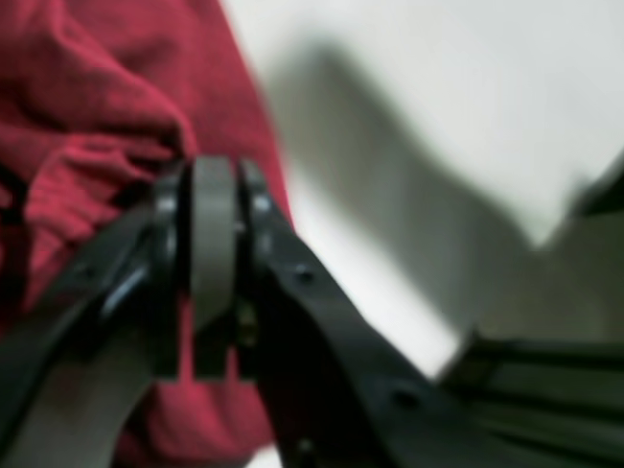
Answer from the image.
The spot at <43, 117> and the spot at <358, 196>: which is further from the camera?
The spot at <358, 196>.
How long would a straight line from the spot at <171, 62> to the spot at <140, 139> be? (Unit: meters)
0.031 m.
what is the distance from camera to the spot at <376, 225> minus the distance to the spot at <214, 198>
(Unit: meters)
0.120 m.
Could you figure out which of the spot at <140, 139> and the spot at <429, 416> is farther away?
The spot at <140, 139>.
